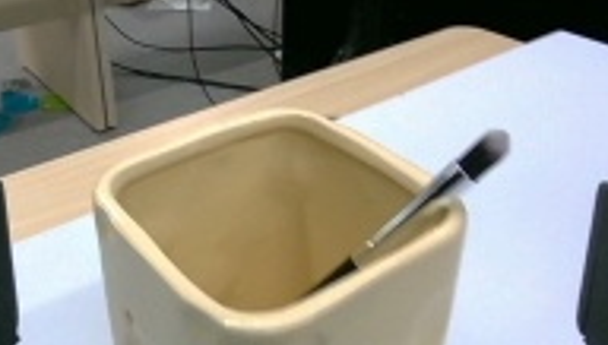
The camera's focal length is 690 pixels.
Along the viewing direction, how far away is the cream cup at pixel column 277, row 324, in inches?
5.8 inches
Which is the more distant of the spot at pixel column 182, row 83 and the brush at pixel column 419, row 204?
The spot at pixel column 182, row 83
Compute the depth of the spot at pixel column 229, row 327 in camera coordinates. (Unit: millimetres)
146 millimetres
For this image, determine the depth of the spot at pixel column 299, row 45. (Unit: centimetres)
151.5 centimetres
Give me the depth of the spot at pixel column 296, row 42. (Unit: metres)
1.507 metres
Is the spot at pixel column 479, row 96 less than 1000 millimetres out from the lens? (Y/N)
Y
